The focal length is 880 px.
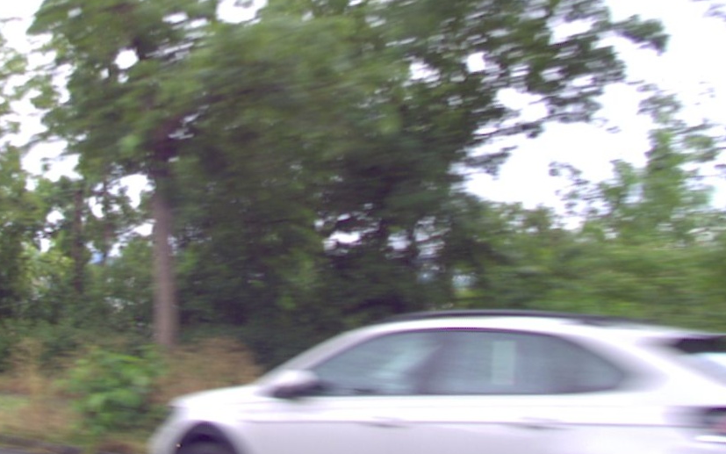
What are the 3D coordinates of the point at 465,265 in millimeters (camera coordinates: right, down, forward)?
(1525, 588, 13971)

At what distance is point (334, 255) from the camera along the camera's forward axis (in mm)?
14214

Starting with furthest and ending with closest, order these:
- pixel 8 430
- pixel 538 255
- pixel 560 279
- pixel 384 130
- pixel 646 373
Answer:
pixel 538 255 > pixel 560 279 > pixel 384 130 > pixel 8 430 > pixel 646 373

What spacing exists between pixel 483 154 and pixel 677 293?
3.32 m

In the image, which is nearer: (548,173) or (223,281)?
(223,281)

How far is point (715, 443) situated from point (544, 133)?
8878 millimetres

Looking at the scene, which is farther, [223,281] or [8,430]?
[223,281]

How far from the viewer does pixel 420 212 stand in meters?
12.2

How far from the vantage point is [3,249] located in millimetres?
22154

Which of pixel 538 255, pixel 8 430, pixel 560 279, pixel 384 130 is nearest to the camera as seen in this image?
pixel 8 430

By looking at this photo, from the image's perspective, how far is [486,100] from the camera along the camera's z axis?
12661 millimetres

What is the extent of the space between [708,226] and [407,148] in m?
6.33

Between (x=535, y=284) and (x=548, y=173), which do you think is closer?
(x=535, y=284)

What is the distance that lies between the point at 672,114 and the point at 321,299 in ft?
27.7

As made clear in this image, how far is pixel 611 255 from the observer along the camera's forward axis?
14229 mm

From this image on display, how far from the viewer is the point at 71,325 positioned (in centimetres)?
2003

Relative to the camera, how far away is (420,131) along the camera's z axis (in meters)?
13.6

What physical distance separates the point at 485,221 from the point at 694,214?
462 centimetres

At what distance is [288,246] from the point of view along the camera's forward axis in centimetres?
1457

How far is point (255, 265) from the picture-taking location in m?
14.4

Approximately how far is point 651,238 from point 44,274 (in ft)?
55.4

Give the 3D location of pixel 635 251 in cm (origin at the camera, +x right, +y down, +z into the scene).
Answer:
(406, 40, 1440)

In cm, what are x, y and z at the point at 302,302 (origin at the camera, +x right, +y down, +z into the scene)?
(-106, 127, 1524)
